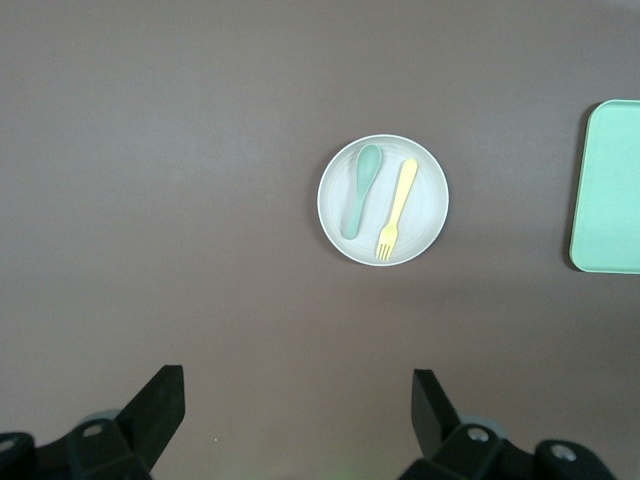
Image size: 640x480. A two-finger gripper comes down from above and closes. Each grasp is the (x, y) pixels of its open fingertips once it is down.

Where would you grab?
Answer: [[378, 208], [415, 207]]

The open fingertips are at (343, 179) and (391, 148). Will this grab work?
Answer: Yes

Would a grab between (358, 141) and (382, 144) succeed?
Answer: No

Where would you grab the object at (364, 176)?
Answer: [[349, 191], [372, 195]]

